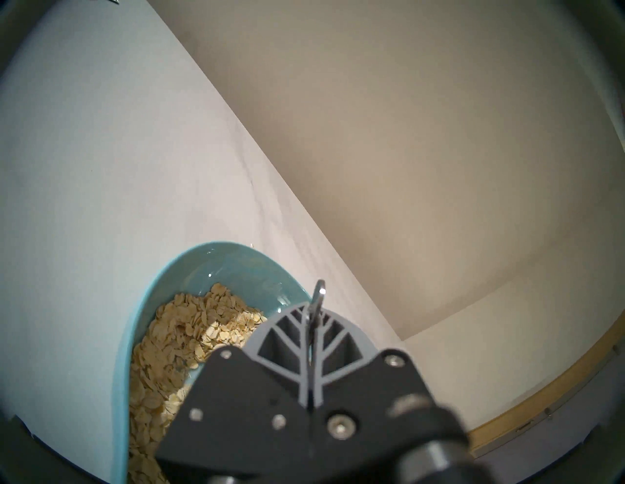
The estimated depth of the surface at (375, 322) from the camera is 0.779 meters.
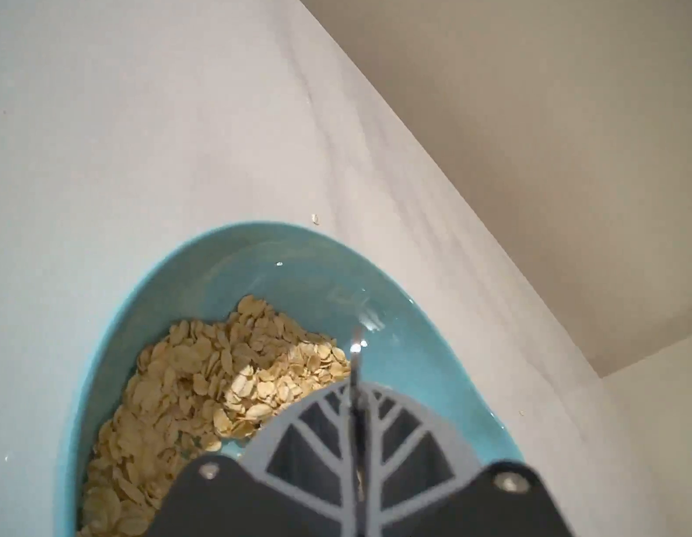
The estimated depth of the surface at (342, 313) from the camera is 0.208 meters.
